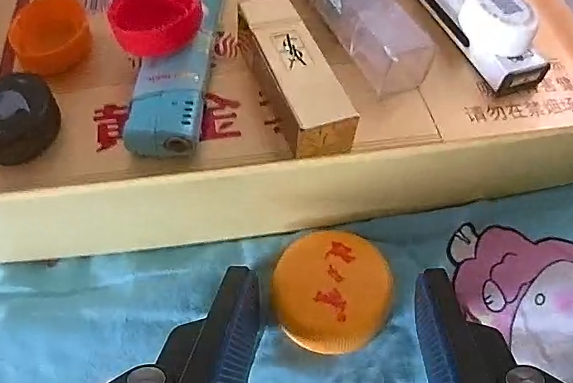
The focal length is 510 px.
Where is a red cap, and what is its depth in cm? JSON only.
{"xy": [154, 12], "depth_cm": 15.6}
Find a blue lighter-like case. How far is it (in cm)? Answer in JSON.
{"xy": [167, 86], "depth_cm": 14.7}
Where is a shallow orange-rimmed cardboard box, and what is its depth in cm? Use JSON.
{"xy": [266, 219], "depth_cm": 12.8}
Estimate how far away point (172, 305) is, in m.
0.120
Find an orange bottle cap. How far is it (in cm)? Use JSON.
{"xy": [332, 292], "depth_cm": 11.8}
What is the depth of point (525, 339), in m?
0.126
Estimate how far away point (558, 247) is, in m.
0.145
